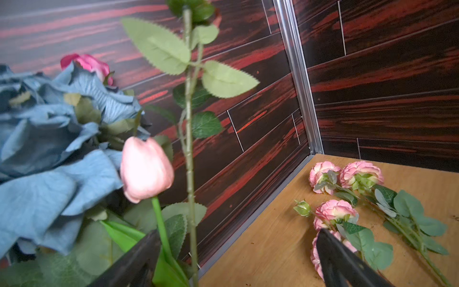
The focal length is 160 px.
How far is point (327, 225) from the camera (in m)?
0.279
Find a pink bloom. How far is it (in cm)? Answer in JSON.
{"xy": [147, 169], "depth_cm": 11.0}
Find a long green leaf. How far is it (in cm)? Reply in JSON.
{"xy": [161, 47], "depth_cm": 11.7}
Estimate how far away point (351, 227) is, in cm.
23.6
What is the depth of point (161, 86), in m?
0.297
